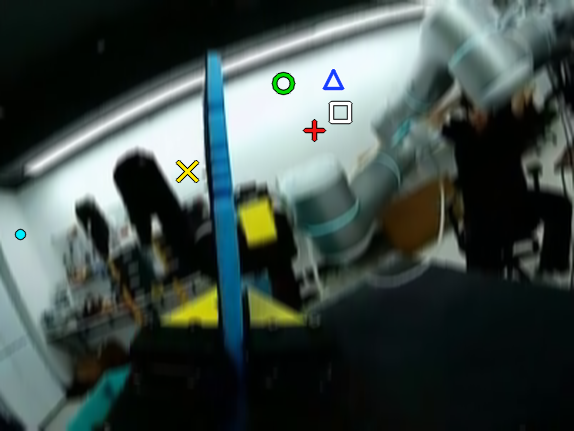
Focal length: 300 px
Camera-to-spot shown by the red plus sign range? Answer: 3.28 meters
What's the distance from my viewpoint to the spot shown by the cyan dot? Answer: 2.56 meters
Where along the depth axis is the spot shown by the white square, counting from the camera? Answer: 3.33 meters
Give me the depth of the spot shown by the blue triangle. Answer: 3.33 meters
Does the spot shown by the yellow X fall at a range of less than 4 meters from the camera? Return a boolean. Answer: true
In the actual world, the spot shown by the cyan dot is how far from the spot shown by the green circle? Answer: 3.69 meters
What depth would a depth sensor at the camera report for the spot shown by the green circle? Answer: 3.24 meters
